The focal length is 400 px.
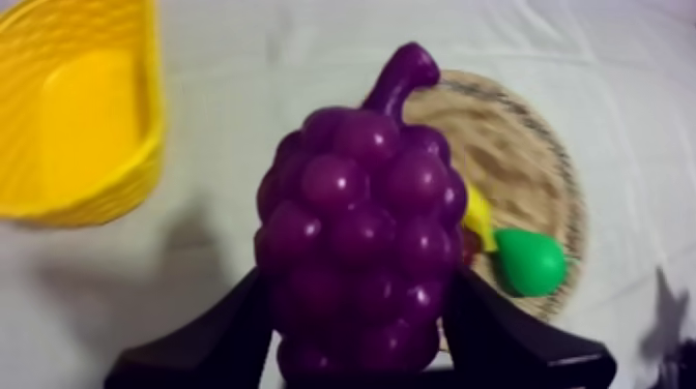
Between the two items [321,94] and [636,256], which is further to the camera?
[636,256]

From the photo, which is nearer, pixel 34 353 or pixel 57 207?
pixel 57 207

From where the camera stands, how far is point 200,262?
1.164 ft

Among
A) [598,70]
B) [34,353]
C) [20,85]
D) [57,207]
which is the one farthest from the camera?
[598,70]

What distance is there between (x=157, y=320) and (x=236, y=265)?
0.308 feet

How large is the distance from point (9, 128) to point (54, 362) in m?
0.236

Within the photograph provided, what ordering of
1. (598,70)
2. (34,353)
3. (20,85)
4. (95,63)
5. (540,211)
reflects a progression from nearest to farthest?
1. (34,353)
2. (20,85)
3. (95,63)
4. (540,211)
5. (598,70)

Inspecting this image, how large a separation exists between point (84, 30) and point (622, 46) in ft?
2.894

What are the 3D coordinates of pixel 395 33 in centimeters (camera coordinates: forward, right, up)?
(47.5, 6.0, 20.8)

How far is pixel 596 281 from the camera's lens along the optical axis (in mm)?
446

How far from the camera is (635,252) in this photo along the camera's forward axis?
0.476 m

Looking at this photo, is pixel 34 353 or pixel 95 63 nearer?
pixel 34 353

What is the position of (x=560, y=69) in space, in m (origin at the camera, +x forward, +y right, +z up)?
(0.534, 0.329, 0.198)

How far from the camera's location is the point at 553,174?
46.1cm

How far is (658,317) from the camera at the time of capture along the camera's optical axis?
460 mm

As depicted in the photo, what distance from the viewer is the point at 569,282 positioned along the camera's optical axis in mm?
420

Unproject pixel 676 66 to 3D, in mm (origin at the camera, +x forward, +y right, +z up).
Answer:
(665, 772, 308)

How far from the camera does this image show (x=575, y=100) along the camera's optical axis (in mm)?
522

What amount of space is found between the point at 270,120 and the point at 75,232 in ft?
0.775

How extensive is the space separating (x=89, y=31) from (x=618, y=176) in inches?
28.75

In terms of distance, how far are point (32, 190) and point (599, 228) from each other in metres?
0.684

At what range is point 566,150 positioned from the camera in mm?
472

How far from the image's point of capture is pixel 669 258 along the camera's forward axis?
49.5cm
